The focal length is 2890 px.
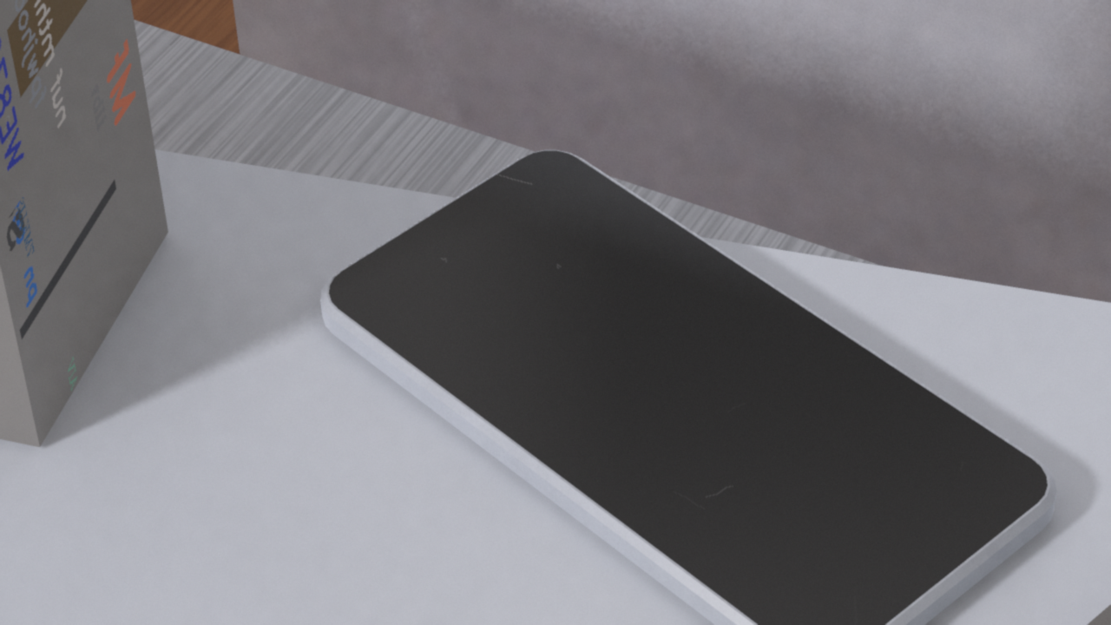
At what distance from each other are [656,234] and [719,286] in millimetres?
22

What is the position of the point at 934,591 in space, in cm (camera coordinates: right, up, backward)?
(7.5, -5.5, -57.3)

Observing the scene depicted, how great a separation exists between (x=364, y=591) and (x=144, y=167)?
12.0cm

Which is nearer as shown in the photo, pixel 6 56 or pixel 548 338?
pixel 6 56

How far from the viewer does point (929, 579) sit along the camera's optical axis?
1.884ft

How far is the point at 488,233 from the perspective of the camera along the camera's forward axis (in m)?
0.654

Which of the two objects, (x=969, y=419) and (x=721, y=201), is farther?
(x=721, y=201)

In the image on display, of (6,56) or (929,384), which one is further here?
(929,384)

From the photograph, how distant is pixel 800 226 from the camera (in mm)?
1119

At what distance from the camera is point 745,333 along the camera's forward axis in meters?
0.627

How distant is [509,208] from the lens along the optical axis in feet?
2.164

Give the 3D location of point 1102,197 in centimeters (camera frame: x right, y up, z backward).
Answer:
(19.6, 4.1, -103.5)

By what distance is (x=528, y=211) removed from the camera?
2.162ft

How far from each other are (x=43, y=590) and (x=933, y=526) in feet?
0.596

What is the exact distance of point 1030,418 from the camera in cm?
61.7

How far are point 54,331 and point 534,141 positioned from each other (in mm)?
561

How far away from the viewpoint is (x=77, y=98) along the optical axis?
1.985 feet

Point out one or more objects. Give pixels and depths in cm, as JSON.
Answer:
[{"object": "phone", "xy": [686, 404], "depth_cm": 61.2}]
